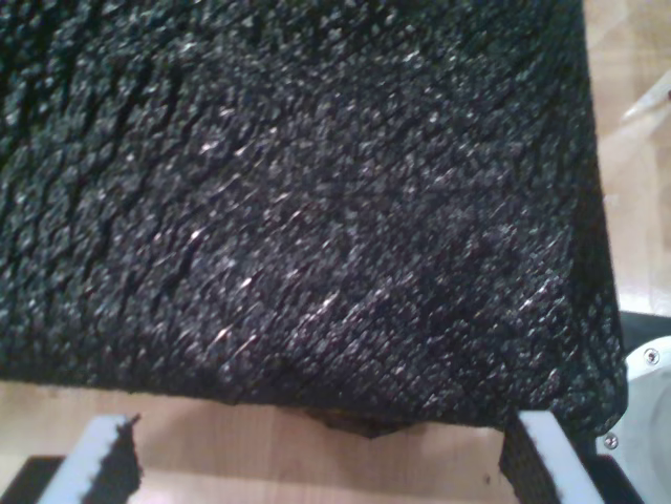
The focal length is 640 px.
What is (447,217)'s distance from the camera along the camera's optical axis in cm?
26.8

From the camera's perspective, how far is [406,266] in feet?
0.843

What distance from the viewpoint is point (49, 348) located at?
0.233 metres

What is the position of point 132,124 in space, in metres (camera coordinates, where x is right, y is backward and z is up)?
(-0.084, -0.263, 0.054)

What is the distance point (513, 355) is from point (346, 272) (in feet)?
0.239

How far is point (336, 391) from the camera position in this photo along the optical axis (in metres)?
0.239

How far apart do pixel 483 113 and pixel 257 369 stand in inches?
6.09

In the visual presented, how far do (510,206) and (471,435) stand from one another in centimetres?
12.8

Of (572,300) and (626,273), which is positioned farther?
(626,273)

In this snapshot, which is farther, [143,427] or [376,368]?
[143,427]

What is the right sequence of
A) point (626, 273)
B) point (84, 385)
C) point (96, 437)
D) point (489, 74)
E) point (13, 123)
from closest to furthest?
point (96, 437) → point (84, 385) → point (13, 123) → point (489, 74) → point (626, 273)

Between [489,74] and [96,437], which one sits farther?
[489,74]

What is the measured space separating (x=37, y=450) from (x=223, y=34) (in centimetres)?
20.8

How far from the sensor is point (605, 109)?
418 mm

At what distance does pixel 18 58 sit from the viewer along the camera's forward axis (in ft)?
0.880

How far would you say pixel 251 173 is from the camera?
0.860 ft

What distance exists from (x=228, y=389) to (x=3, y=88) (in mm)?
153

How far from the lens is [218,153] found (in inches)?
10.37

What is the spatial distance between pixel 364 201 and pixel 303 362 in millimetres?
72

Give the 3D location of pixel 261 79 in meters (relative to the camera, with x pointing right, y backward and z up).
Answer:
(-0.033, -0.281, 0.077)

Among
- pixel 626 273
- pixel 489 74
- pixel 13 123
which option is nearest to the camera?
pixel 13 123

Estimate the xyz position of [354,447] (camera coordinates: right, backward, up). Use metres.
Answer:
(0.009, -0.320, -0.095)

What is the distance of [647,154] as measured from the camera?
16.18 inches
